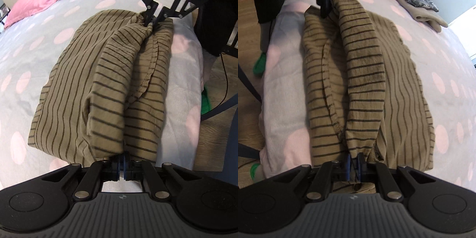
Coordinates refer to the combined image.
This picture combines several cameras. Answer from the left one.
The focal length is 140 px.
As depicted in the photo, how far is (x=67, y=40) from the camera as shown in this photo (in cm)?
31.7

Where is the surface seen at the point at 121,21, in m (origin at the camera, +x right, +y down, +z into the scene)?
(0.004, -0.201, 0.231)

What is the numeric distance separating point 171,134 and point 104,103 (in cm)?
11.6

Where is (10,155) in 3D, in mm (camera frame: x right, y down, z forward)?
(-277, 91, 256)

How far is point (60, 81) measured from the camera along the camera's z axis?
21.0 cm

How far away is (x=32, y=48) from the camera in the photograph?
374 mm

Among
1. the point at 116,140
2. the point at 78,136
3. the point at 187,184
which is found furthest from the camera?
the point at 78,136

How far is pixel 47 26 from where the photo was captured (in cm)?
40.1

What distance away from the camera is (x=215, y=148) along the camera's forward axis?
66.7 cm

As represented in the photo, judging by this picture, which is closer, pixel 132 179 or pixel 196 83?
pixel 132 179

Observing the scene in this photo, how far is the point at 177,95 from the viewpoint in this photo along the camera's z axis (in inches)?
8.13

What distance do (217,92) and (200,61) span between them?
0.682m

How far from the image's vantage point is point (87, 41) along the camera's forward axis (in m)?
0.229

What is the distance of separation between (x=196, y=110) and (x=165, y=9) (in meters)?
0.216

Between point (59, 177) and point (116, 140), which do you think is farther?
point (116, 140)

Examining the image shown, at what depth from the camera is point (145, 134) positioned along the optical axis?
0.173m

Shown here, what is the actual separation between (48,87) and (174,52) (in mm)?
246

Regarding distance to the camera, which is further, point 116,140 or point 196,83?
point 196,83

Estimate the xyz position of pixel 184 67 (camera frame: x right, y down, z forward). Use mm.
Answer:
(118, -94, 214)

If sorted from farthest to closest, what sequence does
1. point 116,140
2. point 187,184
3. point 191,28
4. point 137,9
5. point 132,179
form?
point 137,9, point 191,28, point 116,140, point 132,179, point 187,184

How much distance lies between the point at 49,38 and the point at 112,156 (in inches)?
17.35

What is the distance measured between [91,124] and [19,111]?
284 millimetres

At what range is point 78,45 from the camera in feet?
0.759
